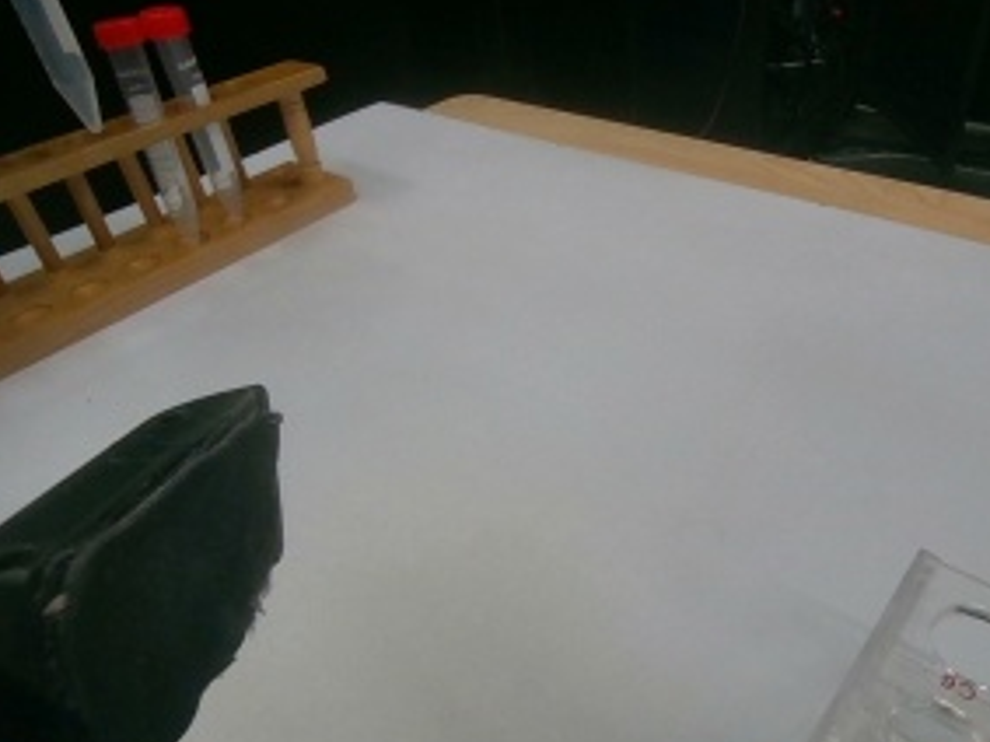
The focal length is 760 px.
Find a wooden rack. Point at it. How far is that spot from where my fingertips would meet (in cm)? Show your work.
Where the fingertips would meet: pixel (629, 417), depth ≈ 11.2 cm
Wooden rack: pixel (1, 330), depth ≈ 37.1 cm
Ahead = object depth − fingertip depth = 37.1 − 11.2 = 25.9 cm
Right of the fingertips ≈ -28.8 cm
Down from the fingertips ≈ -2.7 cm
Distance = √(ahead² + right² + down²) = √(25.9² + (-28.8)² + (-2.7)²) = 38.8 cm
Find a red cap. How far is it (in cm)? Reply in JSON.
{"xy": [166, 22], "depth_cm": 37.3}
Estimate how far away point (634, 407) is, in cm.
31.3
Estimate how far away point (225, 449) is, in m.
0.075
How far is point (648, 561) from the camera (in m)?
0.252
